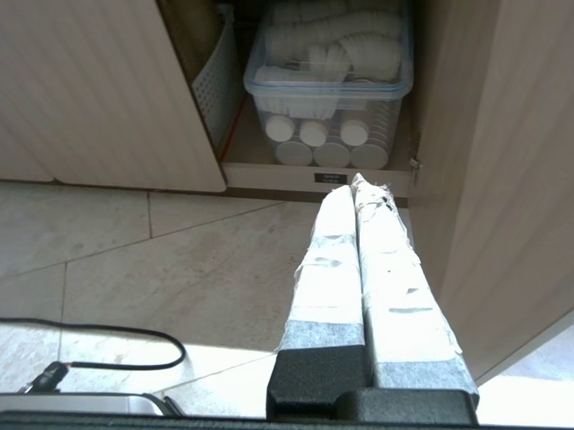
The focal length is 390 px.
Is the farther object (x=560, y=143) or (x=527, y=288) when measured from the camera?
(x=527, y=288)

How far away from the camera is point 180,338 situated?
2.505 ft

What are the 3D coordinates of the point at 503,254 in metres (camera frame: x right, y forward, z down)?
(0.206, 0.345, 0.037)

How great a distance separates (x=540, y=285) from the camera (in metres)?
0.28

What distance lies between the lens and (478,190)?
0.41 metres

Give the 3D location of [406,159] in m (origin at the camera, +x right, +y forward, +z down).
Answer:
(0.261, 0.813, -0.121)

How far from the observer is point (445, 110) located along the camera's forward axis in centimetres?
53.3

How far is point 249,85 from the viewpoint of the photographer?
712mm

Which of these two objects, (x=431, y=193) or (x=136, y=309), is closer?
(x=431, y=193)

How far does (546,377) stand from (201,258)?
0.72m

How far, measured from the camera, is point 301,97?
693 mm

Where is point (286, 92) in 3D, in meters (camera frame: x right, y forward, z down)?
(0.000, 0.696, -0.222)

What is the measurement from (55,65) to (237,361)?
602 millimetres

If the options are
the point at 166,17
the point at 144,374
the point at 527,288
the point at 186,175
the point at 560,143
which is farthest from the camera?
the point at 186,175

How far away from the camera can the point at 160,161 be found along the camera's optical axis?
849 mm

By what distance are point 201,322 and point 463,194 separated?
0.56 metres

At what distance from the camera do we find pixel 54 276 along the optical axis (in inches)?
34.83

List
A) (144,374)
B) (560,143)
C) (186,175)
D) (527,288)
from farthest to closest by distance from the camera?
(186,175) > (144,374) > (527,288) > (560,143)

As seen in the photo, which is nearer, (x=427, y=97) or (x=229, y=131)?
(x=427, y=97)

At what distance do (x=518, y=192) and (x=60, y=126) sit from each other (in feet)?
2.73

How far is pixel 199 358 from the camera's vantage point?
0.74 metres

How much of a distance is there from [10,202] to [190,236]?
50.5 cm

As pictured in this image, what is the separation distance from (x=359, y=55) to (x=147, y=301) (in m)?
0.66
